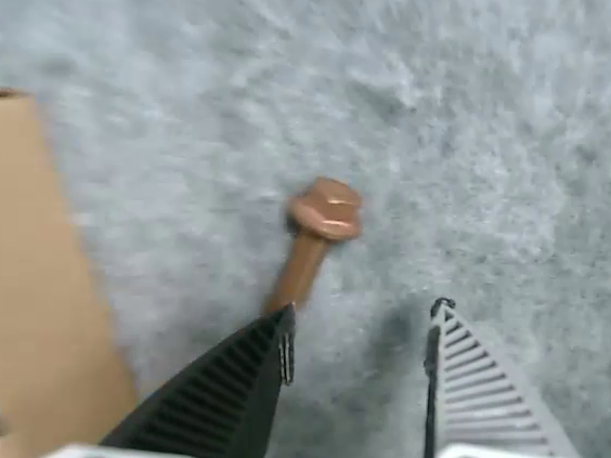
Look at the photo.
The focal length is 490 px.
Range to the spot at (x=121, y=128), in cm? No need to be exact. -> 14 centimetres.
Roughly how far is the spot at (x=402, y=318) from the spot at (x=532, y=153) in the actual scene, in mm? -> 58 millimetres.
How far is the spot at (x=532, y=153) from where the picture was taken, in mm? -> 125 millimetres.
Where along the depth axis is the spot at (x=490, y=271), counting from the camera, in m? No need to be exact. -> 0.14 metres.
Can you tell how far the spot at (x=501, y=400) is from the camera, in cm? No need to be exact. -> 8 centimetres.
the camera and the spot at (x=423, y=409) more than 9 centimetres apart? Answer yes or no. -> Yes.
